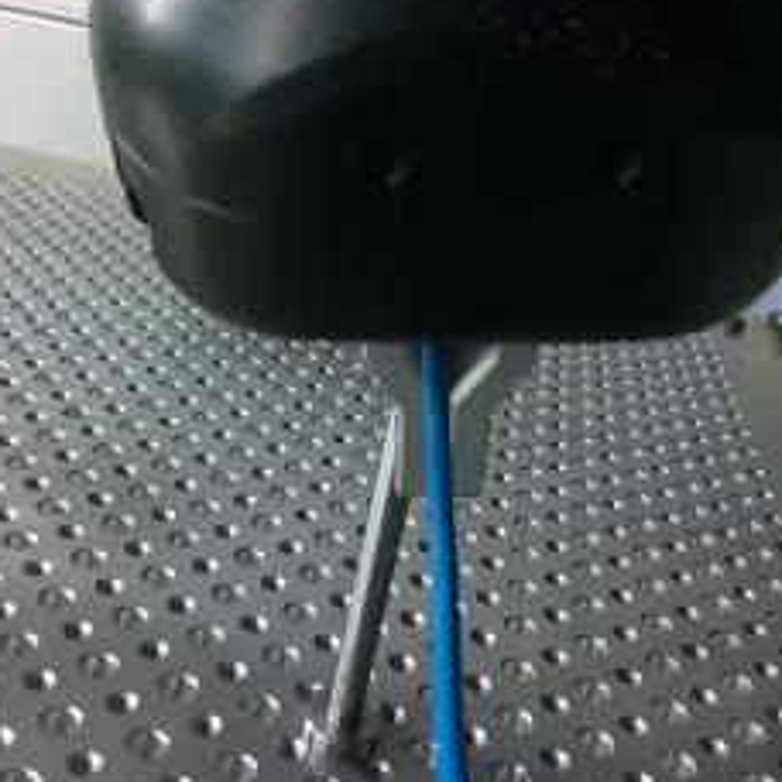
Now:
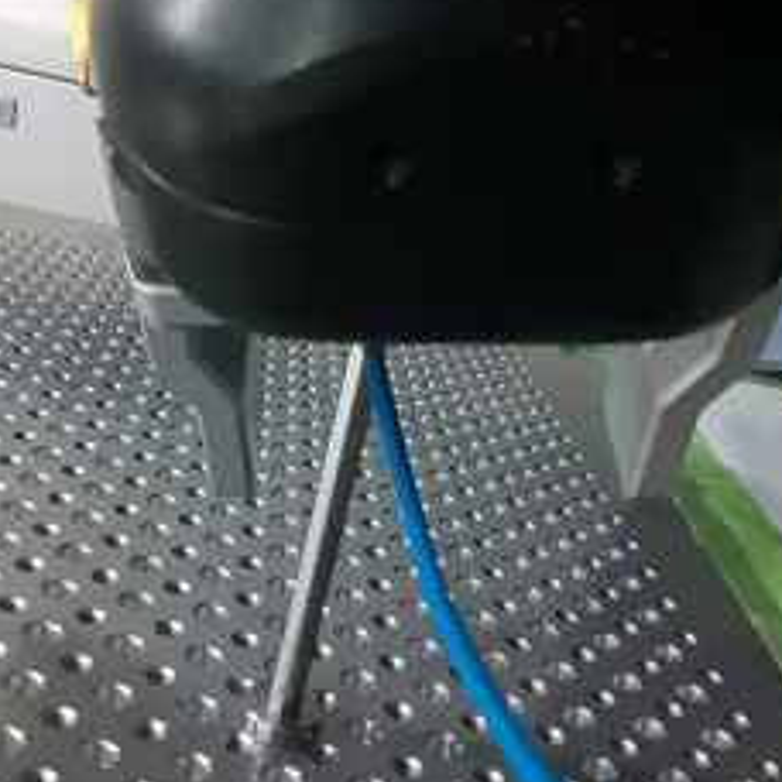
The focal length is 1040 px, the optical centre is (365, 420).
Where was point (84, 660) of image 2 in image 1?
[161, 648]
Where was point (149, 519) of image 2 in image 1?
[264, 512]
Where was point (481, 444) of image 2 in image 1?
[647, 452]
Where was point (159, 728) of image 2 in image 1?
[216, 725]
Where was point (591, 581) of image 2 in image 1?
[737, 614]
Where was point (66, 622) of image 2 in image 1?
[156, 609]
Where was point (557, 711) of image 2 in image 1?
[656, 757]
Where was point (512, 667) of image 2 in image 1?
[615, 701]
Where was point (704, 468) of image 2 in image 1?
out of view
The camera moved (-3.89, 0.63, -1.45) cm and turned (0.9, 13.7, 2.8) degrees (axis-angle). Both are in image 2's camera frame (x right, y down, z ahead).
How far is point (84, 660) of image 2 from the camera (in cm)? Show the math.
Match in image 1: (161, 648)
Lens distortion: small
With the camera's turn undone = (161, 648) rotated by (-0.9, -13.7, -2.8) degrees = (-103, 701)
Shift in x = -103 - 84 = -187 px
Pixels from centre = -103 - 365 = -468 px
Depth = (focal length * move right - pixels from centre * move ahead) / shift = (1040 * (-3.89) - (-468) * (-1.45)) / (-187) = (-4045.6 - 678.6) / (-187) = -4724.2 / (-187) = 25.3 cm
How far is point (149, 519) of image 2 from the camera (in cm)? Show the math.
Match in image 1: (264, 512)
Lens distortion: small
With the camera's turn undone = (264, 512) rotated by (-0.9, -13.7, -2.8) degrees = (7, 545)
Shift in x = 7 - 149 = -142 px
Pixels from centre = 7 - 365 = -358 px
Depth = (focal length * move right - pixels from centre * move ahead) / shift = (1040 * (-3.89) - (-358) * (-1.45)) / (-142) = (-4045.6 - 519.1) / (-142) = -4564.7 / (-142) = 32.1 cm
